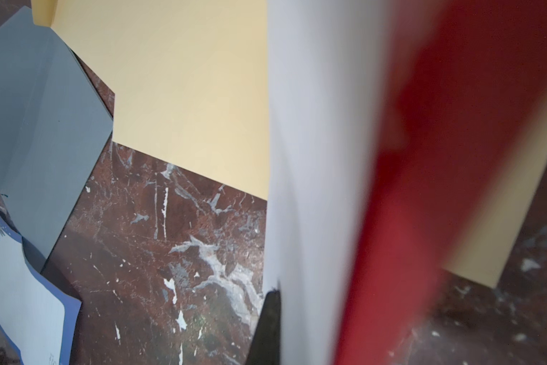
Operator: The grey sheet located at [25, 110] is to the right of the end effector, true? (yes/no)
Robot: No.
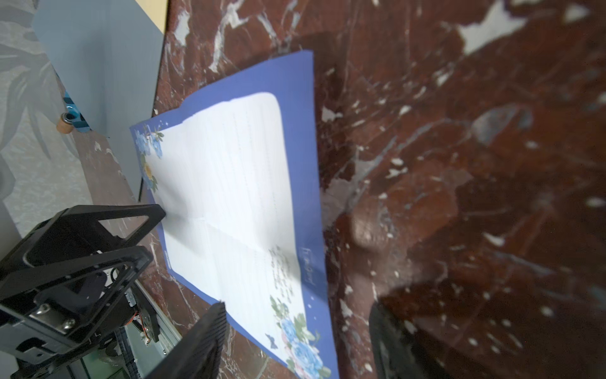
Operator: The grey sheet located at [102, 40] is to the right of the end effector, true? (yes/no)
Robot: No.
